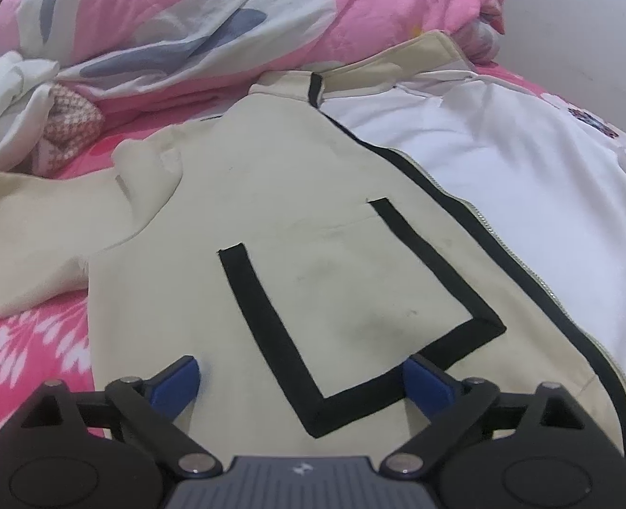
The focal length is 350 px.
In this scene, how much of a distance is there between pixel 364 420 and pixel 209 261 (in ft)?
0.395

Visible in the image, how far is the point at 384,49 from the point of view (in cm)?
43.2

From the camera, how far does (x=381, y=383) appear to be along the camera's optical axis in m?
0.142

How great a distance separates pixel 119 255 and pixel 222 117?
0.209 meters

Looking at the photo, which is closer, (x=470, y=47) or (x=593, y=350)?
(x=593, y=350)

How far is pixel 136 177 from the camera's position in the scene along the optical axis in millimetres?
255

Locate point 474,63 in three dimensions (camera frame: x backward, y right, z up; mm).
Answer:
(-694, 388, 463)

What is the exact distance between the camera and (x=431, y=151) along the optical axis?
1.008 ft

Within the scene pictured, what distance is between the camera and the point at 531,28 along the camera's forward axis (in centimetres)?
123.8

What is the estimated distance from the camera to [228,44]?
13.95 inches

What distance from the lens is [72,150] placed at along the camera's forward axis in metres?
0.353

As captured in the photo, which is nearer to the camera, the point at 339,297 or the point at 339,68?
the point at 339,297

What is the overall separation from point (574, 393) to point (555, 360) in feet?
0.068

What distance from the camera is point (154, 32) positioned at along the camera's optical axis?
0.335 metres

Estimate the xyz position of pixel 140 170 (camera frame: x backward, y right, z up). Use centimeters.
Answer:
(-25.9, -14.0, 7.1)

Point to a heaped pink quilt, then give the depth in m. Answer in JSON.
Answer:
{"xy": [214, 18], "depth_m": 0.337}

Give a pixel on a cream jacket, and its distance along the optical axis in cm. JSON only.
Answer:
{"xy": [308, 220], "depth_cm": 22.1}

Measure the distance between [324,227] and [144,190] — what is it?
5.60 inches

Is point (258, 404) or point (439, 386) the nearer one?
point (439, 386)
